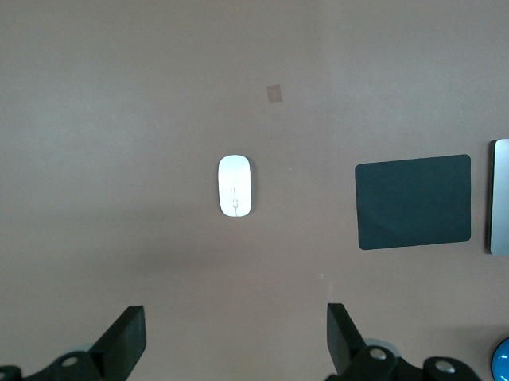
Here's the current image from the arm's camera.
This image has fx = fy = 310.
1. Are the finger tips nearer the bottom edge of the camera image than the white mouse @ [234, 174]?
yes
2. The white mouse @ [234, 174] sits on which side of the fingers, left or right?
left
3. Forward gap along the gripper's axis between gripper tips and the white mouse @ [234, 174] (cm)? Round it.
40 centimeters
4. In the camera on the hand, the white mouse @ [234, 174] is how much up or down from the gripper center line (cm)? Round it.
6 centimeters up
